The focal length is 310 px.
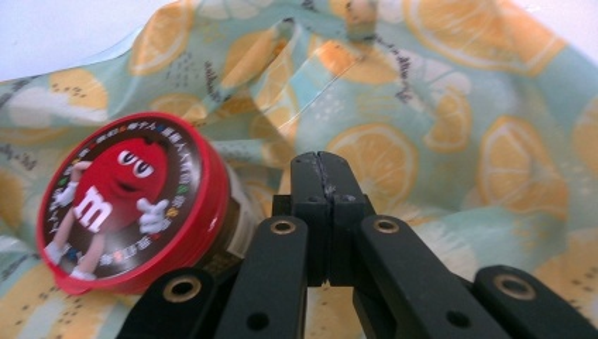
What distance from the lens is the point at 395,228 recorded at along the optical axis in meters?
0.073

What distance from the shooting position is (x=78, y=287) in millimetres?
93

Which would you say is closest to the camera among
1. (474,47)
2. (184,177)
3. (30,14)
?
(184,177)

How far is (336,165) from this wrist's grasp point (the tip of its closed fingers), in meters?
0.017

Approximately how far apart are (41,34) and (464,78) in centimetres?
37.2

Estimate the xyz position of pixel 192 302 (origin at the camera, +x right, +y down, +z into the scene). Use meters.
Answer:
(-0.019, 0.024, 0.054)

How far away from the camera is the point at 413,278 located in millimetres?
56

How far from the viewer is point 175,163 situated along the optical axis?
0.102 metres

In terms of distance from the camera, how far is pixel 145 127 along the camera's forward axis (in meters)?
0.112

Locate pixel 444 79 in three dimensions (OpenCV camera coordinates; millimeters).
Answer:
(85, -52, 177)

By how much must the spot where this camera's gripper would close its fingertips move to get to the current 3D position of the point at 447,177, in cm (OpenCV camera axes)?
(6.9, -0.2, 4.8)

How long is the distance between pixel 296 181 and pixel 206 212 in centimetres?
3.2

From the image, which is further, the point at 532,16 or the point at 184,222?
the point at 532,16

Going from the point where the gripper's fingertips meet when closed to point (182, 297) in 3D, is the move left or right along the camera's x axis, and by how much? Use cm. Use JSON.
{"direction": "left", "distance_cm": 3.0}

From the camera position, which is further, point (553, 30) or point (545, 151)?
point (553, 30)

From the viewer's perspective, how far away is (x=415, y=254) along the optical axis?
0.063 metres

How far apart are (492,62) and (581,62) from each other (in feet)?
0.127

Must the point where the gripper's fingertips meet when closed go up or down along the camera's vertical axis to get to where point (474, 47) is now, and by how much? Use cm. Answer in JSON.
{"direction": "up", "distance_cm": 8.0}

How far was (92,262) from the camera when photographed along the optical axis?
9.2 cm

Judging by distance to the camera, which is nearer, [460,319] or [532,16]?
[460,319]

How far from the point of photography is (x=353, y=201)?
7.9 centimetres

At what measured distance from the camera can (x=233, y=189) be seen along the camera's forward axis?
116 mm

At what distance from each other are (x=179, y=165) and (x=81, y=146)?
4.6 centimetres

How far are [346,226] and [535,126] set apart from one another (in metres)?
0.144

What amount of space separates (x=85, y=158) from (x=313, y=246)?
9.0 centimetres

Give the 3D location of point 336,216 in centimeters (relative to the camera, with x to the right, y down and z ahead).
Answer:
(1.0, 1.2, 7.8)

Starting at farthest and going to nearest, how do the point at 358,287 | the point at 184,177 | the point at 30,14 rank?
1. the point at 30,14
2. the point at 184,177
3. the point at 358,287
